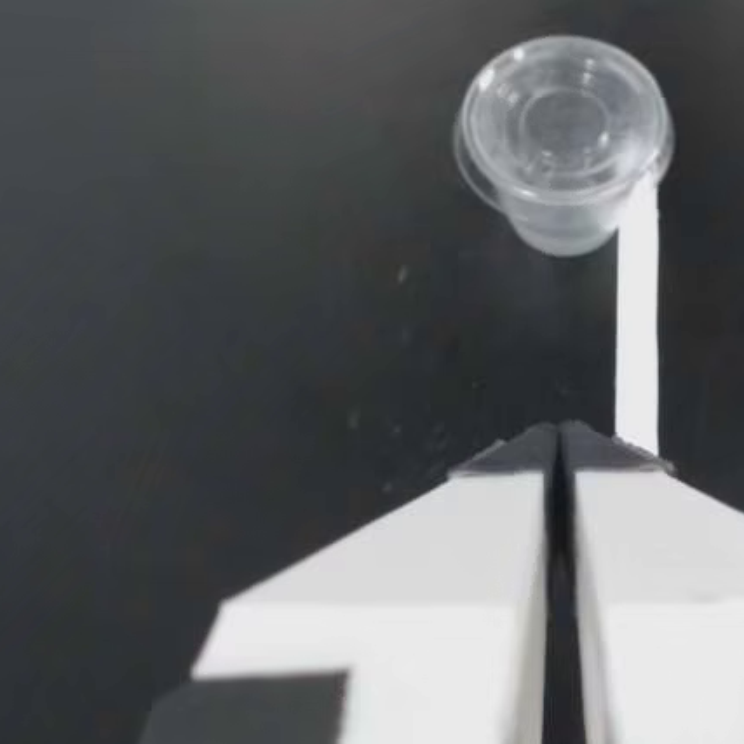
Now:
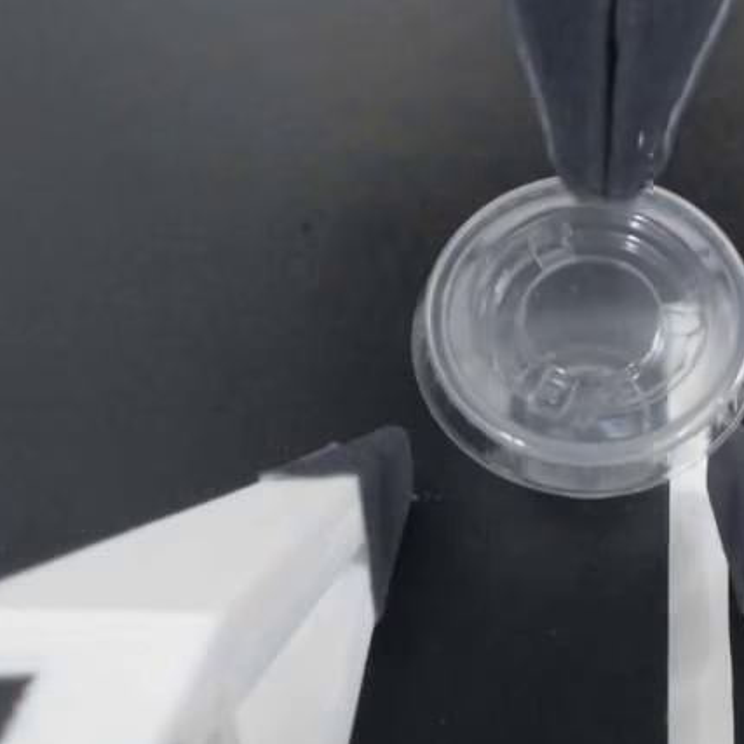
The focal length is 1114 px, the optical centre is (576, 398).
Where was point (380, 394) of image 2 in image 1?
[433, 190]
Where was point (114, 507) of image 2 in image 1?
[265, 258]
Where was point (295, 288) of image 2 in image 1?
[374, 125]
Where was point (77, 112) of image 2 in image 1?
[220, 13]
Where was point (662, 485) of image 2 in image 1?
[615, 241]
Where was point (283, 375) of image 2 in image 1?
[369, 179]
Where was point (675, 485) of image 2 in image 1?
[622, 242]
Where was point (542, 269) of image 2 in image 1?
[536, 95]
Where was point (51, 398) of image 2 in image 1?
[219, 194]
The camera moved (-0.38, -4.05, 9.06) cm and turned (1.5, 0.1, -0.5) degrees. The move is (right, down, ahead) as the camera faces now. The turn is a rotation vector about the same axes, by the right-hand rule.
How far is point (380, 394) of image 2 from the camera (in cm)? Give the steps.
Match in image 1: (433, 190)
Lens distortion: small
Without the rotation = (433, 190) rotated by (-1.5, -0.1, 0.5) degrees = (433, 219)
Shift in y = 219 - 394 = -175 px
Pixels from centre = 219 - 398 = -179 px
Depth = (focal length * move down - pixels from centre * move ahead) / shift = (1114 * (-4.05) - (-179) * 9.06) / (-175) = (-4511.7 - (-1621.74)) / (-175) = -2889.96 / (-175) = 16.5 cm
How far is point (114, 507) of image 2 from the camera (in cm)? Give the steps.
Match in image 1: (265, 258)
Lens distortion: small
Without the rotation = (265, 258) rotated by (-1.5, -0.1, 0.5) degrees = (265, 285)
Shift in y = 285 - 507 = -222 px
Pixels from centre = 285 - 398 = -113 px
Depth = (focal length * move down - pixels from centre * move ahead) / shift = (1114 * (-4.05) - (-113) * 9.06) / (-222) = (-4511.7 - (-1023.78)) / (-222) = -3487.92 / (-222) = 15.7 cm
